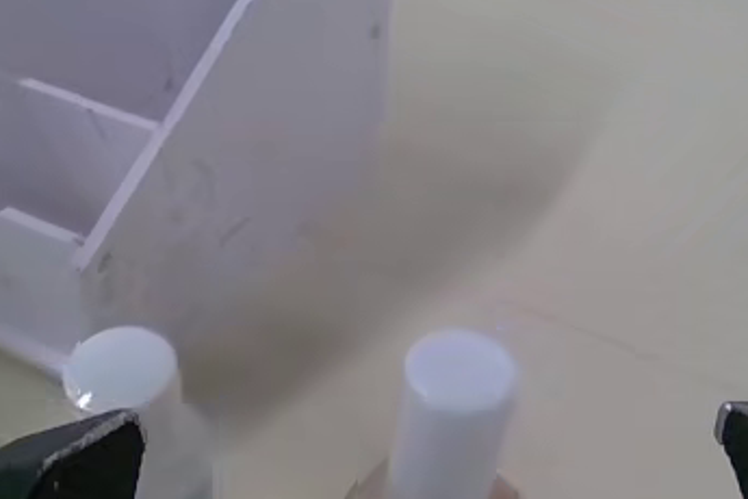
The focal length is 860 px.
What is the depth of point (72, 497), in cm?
7.7
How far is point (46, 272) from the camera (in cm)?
26.8
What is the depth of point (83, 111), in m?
0.295
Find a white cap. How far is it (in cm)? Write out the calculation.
Location: (460, 374)
Opposite edges: (397, 426), (502, 443)
Size in the image = sqrt((502 - 397)**2 + (443 - 426)**2) = 106 px
Physical size ~ 2.2 cm
Distance from the camera = focal length * physical size / size in the image = 860 * 2.2 / 106 = 17.8 cm
